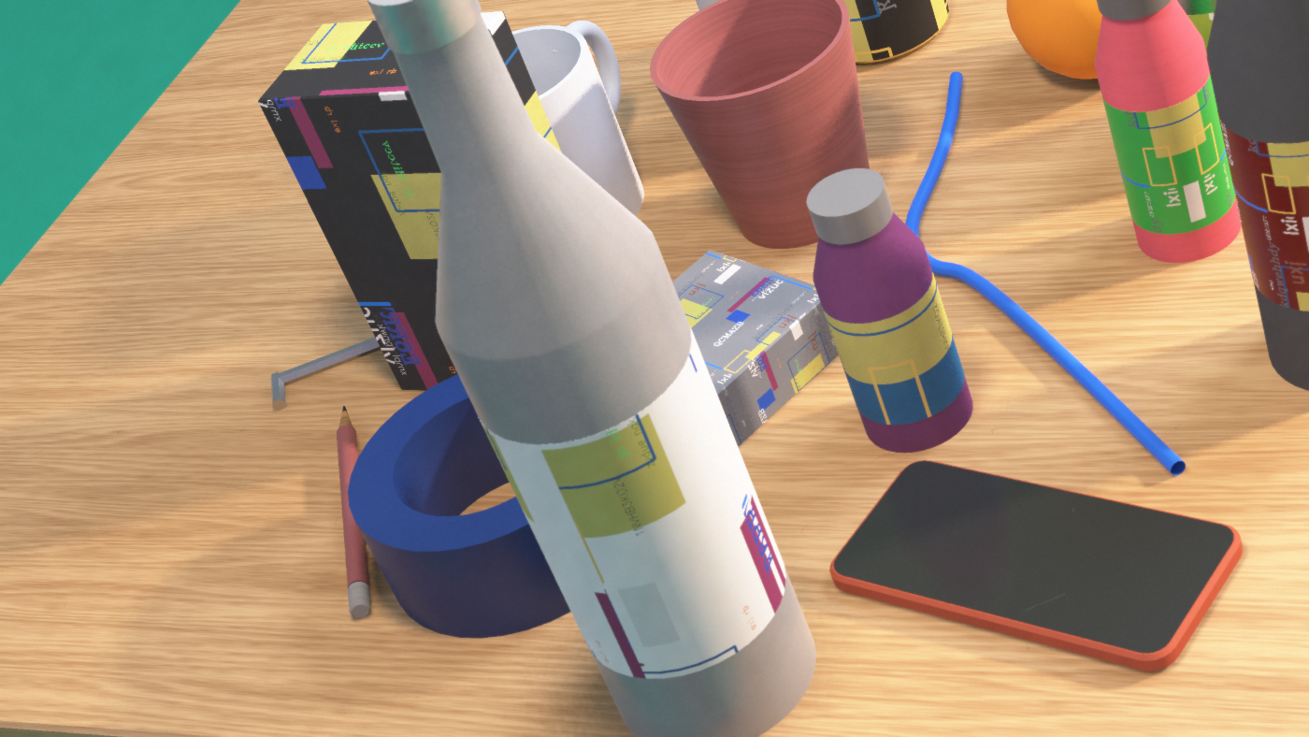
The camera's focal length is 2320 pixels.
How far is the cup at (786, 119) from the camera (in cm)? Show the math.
Real size ≈ 7.9 cm
Endpoints: (684, 133), (861, 110)
Size in the image = √((861 − 684)² + (133 − 110)²) = 178 px
Distance from the camera = focal length × real size ÷ size in the image = 2320 × 7.9 ÷ 178 = 103.0 cm
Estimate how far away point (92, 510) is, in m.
1.069
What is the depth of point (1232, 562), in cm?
80.9
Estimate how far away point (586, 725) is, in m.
0.855
